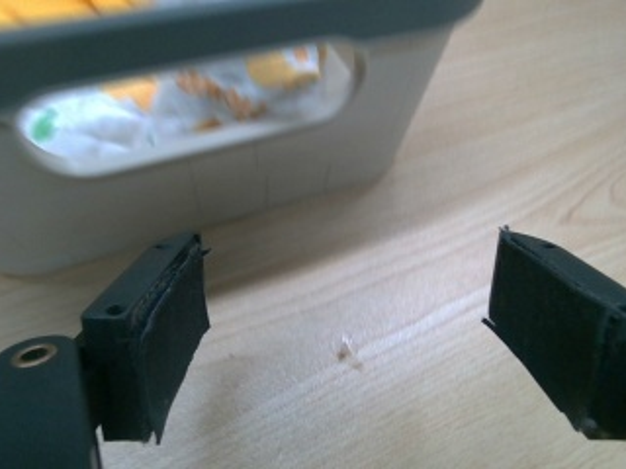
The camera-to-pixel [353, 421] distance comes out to 13.2 centimetres.
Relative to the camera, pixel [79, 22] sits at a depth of 7.9 centimetres.
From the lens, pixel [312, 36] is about 9.9 centimetres away.
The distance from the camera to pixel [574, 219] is 18.3 centimetres.
